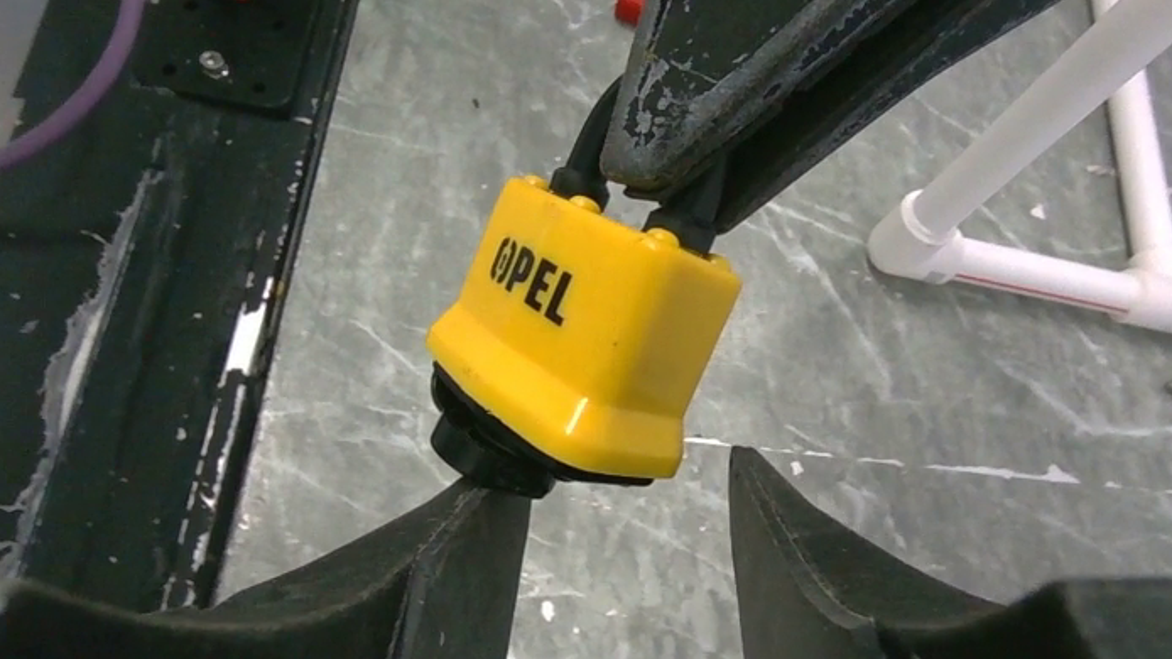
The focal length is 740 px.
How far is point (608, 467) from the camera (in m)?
0.104
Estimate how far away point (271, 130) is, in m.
0.362
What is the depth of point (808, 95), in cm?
10.4
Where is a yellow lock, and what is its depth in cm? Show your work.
Pixel: (575, 337)
Edge pixels: (534, 445), (625, 225)
Size in pixels = √((625 - 534)² + (445 - 225)²) = 238 px
Real size ≈ 3.3 cm
Distance = focal length × real size / size in pixels = 740 × 3.3 / 238 = 10.3 cm
